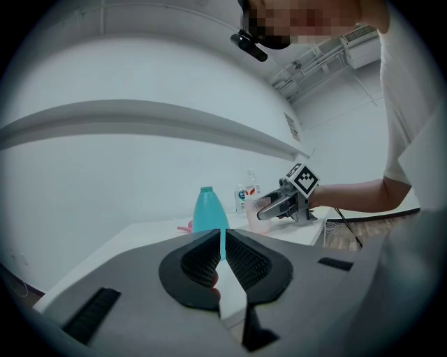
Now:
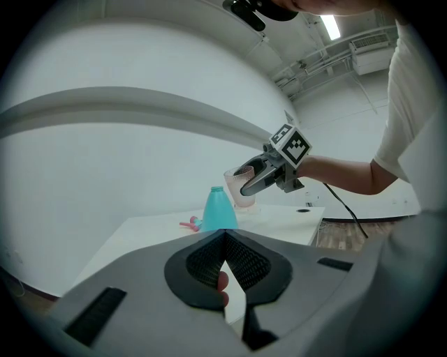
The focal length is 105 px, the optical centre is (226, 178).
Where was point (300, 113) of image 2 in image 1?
[300, 114]
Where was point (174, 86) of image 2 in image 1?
[172, 95]
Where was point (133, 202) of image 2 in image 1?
[134, 208]
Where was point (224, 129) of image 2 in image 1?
[223, 134]
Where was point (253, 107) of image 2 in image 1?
[252, 111]
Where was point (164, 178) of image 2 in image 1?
[165, 184]
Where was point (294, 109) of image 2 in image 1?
[293, 110]
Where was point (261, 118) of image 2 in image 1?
[260, 121]
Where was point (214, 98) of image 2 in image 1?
[211, 104]
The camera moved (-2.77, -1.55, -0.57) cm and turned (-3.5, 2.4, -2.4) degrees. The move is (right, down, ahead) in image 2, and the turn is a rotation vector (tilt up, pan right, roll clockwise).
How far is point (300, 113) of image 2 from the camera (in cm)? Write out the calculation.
In image 1: (300, 114)
Lens distortion: too large to triangulate
Depth by eye ≈ 192.9 cm
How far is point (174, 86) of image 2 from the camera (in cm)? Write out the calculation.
In image 1: (172, 95)
Lens distortion: too large to triangulate
Depth by eye ≈ 52.3 cm
